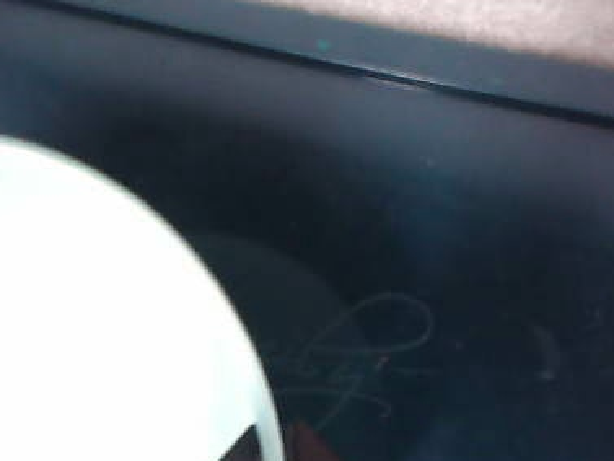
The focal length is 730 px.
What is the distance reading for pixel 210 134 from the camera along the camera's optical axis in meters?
0.176

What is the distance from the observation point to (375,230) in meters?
0.165

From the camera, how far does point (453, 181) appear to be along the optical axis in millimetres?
163

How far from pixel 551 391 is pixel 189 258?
0.086 metres

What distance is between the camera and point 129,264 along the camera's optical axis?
0.134 metres

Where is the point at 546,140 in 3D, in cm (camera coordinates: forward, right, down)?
(16.0, 5.1, -1.9)

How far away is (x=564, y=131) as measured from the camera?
0.525 ft

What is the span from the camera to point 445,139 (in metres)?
0.165

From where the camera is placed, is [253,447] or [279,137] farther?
[279,137]

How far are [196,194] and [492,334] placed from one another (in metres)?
0.075

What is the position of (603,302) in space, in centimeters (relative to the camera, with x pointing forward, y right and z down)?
(15.3, 6.1, 1.5)

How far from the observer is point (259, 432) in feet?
0.341

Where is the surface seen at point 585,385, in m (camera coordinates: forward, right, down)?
(0.151, 0.057, 0.032)

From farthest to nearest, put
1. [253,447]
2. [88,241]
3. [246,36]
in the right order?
[246,36] → [88,241] → [253,447]

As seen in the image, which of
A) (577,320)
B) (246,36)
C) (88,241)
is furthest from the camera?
(246,36)

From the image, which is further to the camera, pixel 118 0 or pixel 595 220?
pixel 118 0

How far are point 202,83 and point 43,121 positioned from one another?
43 millimetres

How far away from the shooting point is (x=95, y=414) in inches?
5.59

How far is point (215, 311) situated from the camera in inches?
4.10

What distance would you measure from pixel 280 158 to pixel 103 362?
6.2 centimetres

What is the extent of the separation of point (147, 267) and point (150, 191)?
0.156 feet

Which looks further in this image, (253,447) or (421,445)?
(421,445)

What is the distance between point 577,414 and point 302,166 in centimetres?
7.9
